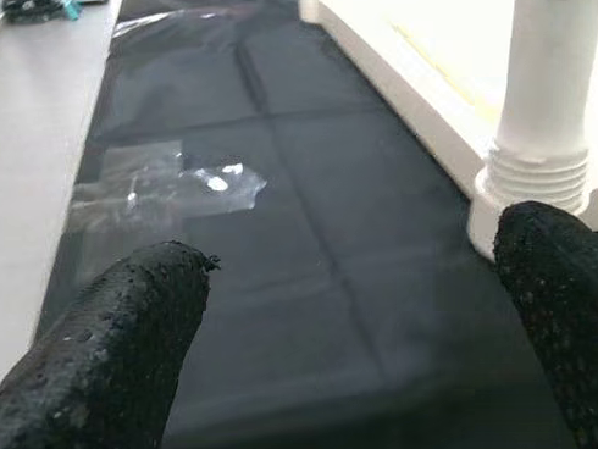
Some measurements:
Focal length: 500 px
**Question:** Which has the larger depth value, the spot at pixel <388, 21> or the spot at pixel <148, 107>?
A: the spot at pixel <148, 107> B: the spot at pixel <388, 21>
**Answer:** B

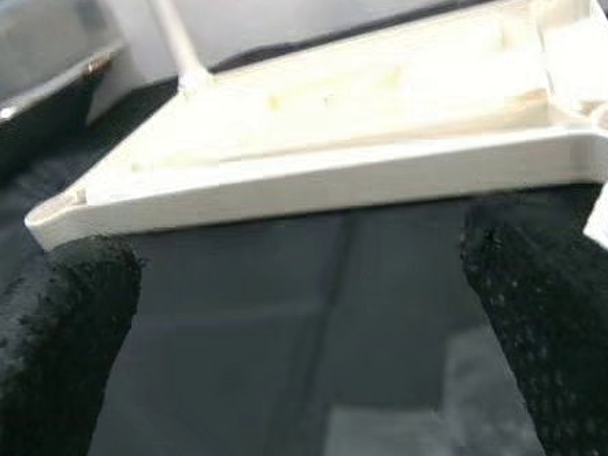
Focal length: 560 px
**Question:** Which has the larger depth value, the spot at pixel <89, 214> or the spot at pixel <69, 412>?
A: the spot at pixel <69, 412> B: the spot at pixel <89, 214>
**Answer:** B

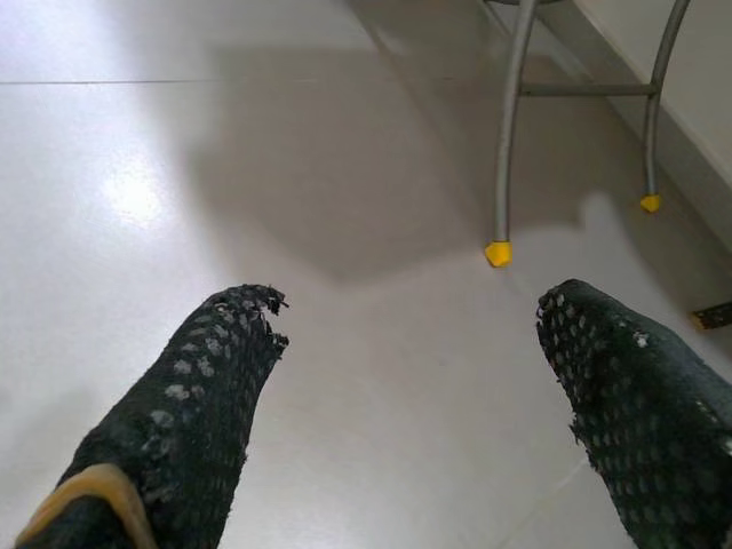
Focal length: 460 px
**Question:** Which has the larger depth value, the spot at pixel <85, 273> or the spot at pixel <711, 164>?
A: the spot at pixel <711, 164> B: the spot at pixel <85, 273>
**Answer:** A

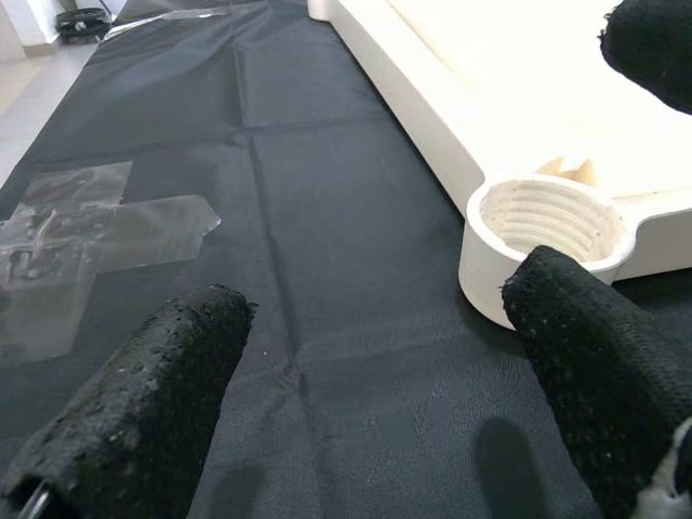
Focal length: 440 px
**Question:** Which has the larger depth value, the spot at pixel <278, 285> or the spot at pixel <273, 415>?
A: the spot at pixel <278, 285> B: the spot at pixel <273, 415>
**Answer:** A

